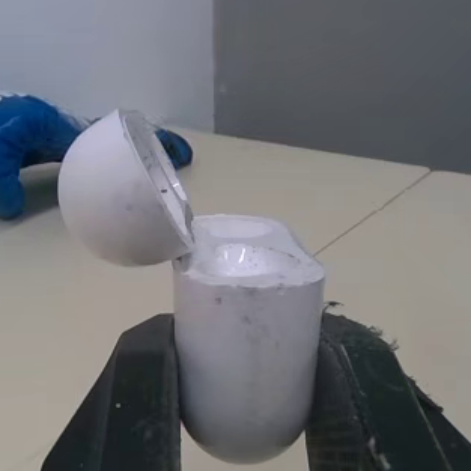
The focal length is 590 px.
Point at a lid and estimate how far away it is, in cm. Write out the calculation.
Pixel: (125, 208)
Endpoints: (86, 129), (154, 264)
Span in the image = √((154 − 86)² + (264 − 129)²) = 151 px
Physical span ≈ 1.9 cm
Depth = focal length × physical span ÷ span in the image = 590 × 1.9 ÷ 151 = 7.4 cm
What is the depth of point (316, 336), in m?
0.08
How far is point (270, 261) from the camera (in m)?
0.07
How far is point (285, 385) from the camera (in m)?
0.08
